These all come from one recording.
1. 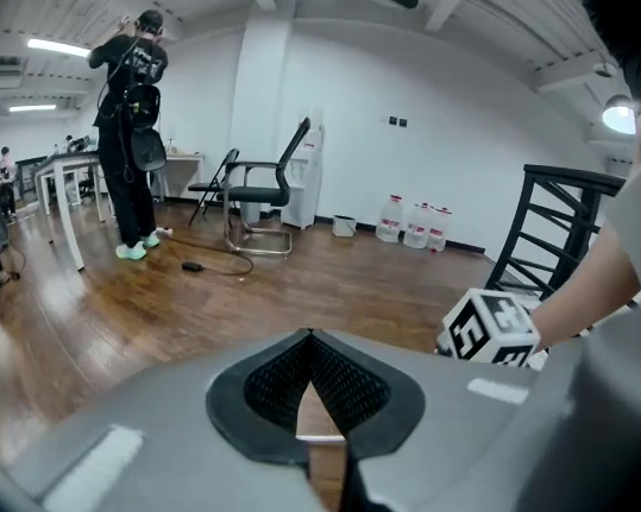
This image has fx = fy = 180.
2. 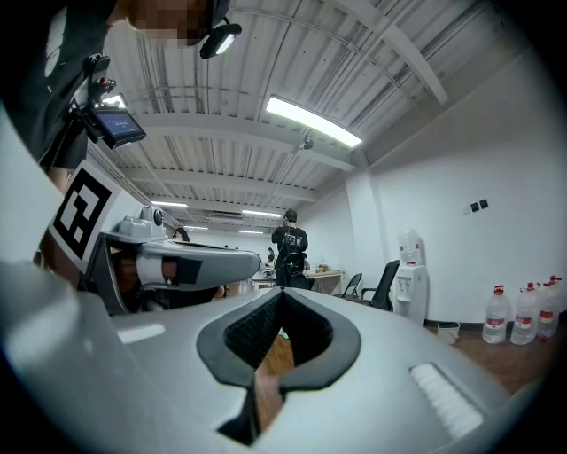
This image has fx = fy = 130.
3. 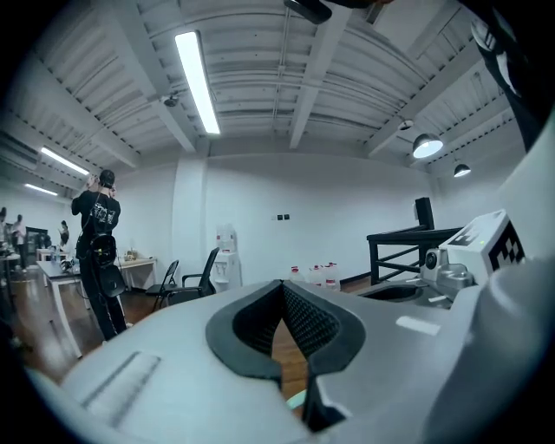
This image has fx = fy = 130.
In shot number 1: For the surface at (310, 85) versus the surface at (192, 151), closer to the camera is the surface at (310, 85).
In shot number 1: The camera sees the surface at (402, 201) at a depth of 1.94 metres.
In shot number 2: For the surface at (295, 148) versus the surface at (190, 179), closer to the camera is the surface at (295, 148).
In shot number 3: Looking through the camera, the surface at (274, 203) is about 2.16 metres away.
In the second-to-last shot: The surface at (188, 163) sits 2.57 metres from the camera.
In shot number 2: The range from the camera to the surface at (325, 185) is 3.28 metres.
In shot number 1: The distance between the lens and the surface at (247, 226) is 1.62 metres.
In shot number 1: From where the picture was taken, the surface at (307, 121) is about 0.92 metres away.
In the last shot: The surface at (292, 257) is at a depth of 2.07 metres.
